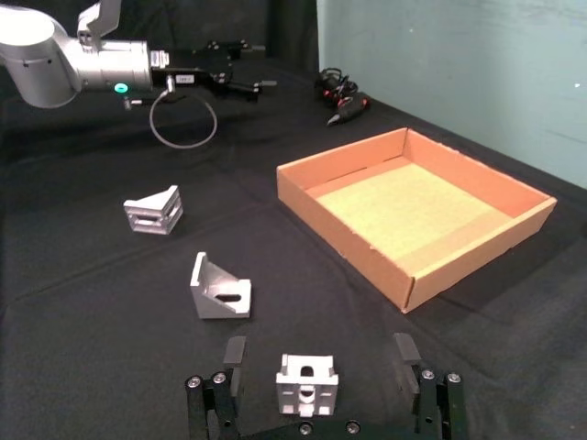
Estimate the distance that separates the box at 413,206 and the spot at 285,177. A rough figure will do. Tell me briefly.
About 149mm.
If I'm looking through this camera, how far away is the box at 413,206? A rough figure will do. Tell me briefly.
About 408mm from the camera.
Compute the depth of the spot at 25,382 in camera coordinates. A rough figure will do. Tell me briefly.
242mm from the camera.
